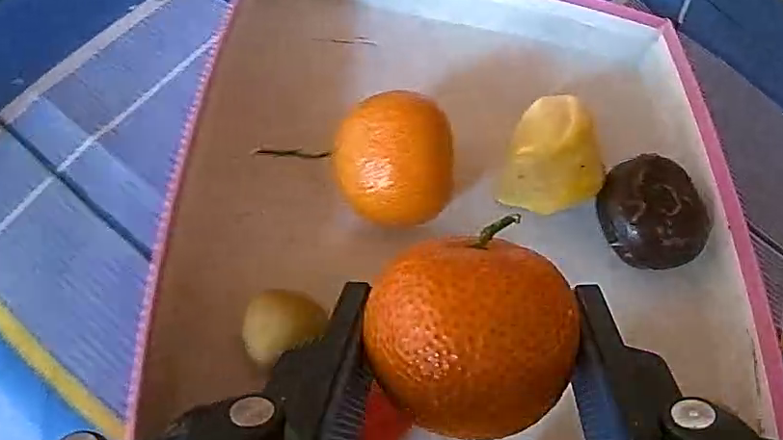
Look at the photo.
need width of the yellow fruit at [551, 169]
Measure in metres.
Something like 0.033 m.

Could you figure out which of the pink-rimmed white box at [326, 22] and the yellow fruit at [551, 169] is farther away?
The pink-rimmed white box, it's more distant.

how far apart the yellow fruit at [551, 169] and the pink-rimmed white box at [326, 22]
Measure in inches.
That's roughly 4.5 in.

